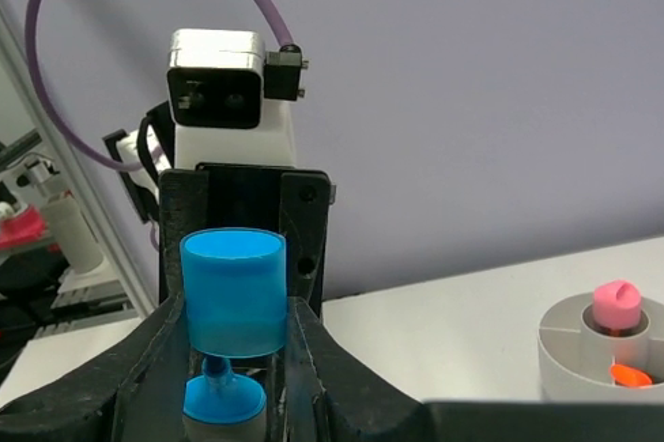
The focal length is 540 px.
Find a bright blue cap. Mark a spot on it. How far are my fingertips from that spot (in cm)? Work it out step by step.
Where the fingertips would meet: pixel (237, 307), depth ≈ 14.9 cm
Bright blue cap: pixel (233, 265), depth ≈ 13.0 cm
Forward = object depth − fingertip depth = 13.0 − 14.9 = -1.9 cm
Right of the fingertips ≈ 0.0 cm
Down from the fingertips ≈ -1.2 cm
Total distance = √(forward² + right² + down²) = √((-1.9)² + 0.0² + (-1.2)²) = 2.2 cm
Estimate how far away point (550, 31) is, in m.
0.71
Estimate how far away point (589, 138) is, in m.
0.78
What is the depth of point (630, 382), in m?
0.53
